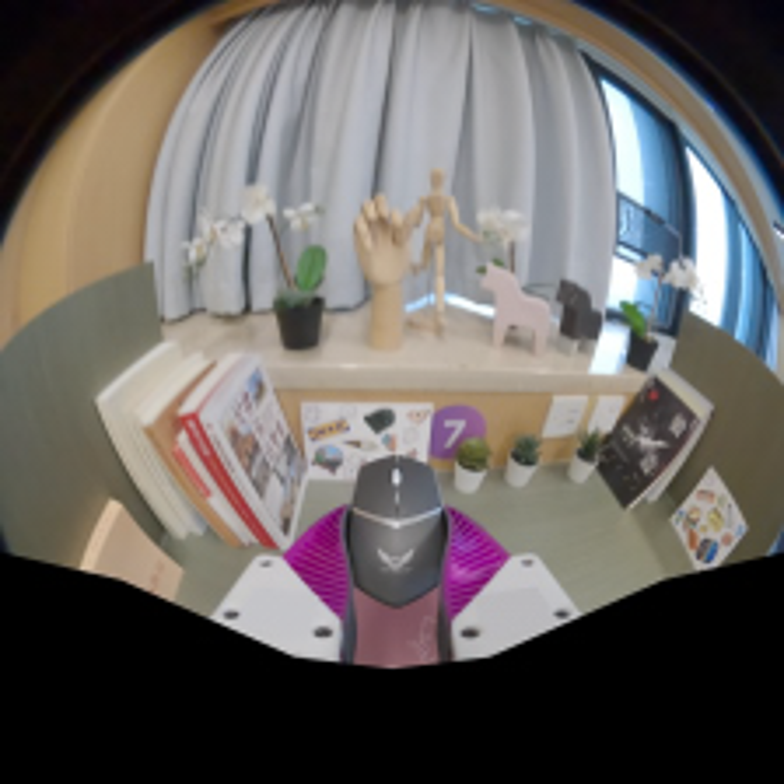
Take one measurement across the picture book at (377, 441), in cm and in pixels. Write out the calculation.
Physical size ≈ 20.9 cm
Edge pixels: (306, 441), (428, 441)
Apparent size = 428 - 306 = 122 px
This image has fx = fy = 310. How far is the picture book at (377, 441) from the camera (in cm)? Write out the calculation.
Distance from the camera = focal length · physical size / apparent size = 310 · 20.9 / 122 = 53.1 cm
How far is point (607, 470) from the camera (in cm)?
53.1
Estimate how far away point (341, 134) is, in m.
0.516
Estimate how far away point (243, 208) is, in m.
0.335
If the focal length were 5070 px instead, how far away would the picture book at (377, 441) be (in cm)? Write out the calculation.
Distance from the camera = focal length · physical size / apparent size = 5070 · 20.9 / 122 = 868.5 cm
